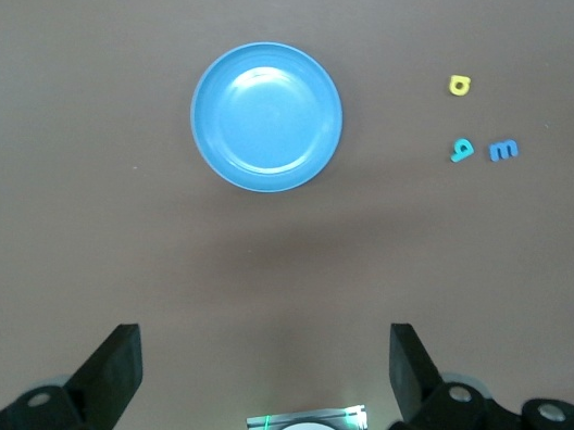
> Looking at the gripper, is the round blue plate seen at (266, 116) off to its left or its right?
Left
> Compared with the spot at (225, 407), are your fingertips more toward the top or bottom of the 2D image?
Top
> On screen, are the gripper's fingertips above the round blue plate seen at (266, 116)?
No
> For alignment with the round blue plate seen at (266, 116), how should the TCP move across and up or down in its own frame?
1.1 in to the left, 4.1 in up
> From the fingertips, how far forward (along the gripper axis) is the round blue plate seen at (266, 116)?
16.5 in
